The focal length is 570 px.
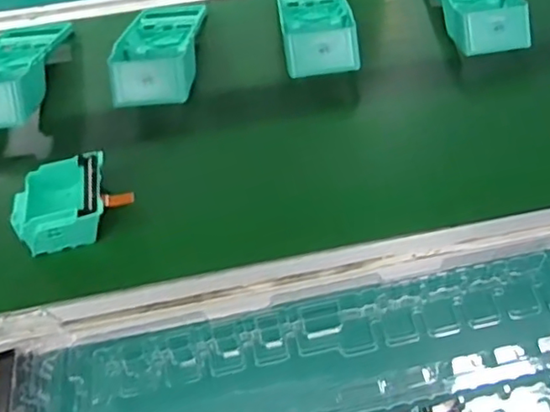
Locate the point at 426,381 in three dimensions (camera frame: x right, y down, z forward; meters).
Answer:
(0.109, 0.124, 0.413)

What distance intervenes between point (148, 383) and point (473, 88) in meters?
0.448

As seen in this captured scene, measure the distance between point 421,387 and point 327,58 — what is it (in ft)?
1.140

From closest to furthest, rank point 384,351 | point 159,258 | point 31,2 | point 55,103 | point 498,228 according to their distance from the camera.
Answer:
point 384,351, point 498,228, point 159,258, point 55,103, point 31,2

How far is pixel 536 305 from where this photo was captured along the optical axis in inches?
17.46

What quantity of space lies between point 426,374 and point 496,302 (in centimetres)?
8.5

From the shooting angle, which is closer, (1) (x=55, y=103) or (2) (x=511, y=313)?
(2) (x=511, y=313)

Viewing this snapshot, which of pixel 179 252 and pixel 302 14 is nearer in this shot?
pixel 179 252

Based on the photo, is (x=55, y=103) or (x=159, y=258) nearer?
(x=159, y=258)

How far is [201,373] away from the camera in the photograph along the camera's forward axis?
0.450 m

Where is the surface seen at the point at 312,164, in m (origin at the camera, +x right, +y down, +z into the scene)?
(0.040, -0.043, 0.594)

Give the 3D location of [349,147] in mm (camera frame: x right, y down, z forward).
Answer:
(82, -64, 615)

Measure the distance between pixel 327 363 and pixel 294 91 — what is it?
0.302m

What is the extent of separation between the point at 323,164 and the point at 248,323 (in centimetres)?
21.3

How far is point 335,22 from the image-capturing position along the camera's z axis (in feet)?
2.160

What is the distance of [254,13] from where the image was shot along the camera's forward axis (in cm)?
68.9

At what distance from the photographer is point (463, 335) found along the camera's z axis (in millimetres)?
441

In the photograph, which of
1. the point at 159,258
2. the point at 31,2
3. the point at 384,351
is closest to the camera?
the point at 384,351

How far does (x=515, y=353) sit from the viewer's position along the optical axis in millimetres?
419

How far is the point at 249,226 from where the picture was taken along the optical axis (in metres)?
0.579

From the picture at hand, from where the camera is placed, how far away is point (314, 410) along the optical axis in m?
0.414

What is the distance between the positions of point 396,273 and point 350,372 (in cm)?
8.2

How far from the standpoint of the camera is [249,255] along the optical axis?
0.570m
